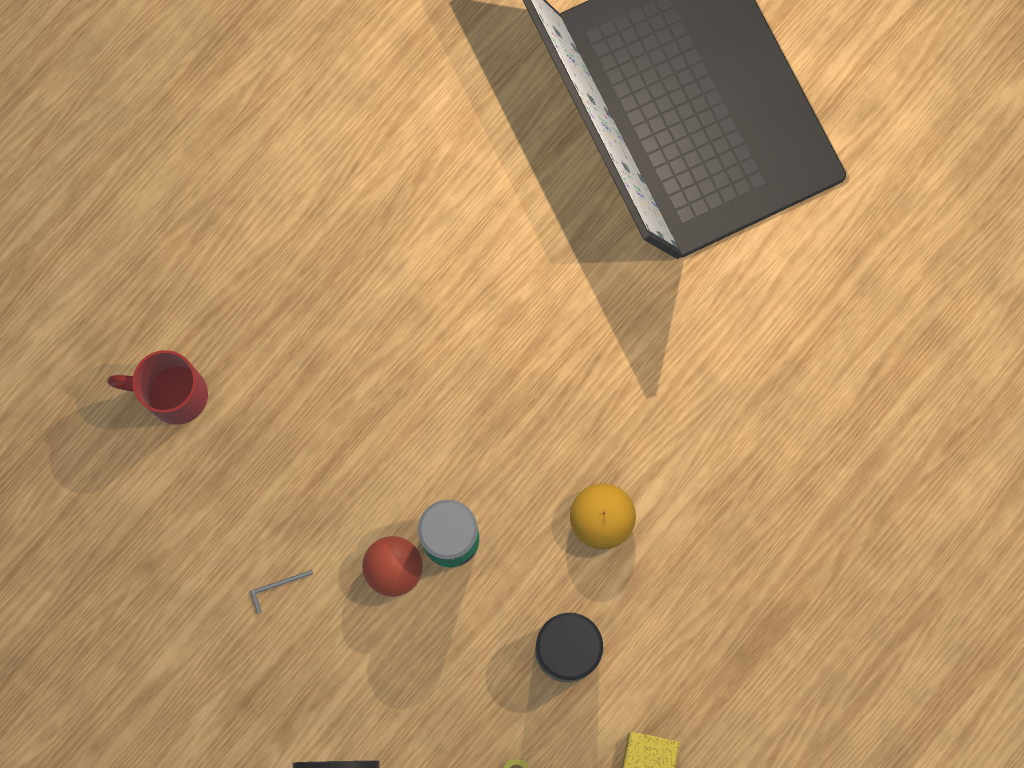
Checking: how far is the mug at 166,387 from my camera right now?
2.35 metres
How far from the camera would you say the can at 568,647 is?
2.20 metres
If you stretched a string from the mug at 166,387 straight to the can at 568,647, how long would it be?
0.57 metres
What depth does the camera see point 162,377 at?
2.36 metres
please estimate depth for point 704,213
2.38 metres
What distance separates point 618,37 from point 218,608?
0.83 metres
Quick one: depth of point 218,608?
2.31 metres
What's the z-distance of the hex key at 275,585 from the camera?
2.31 metres
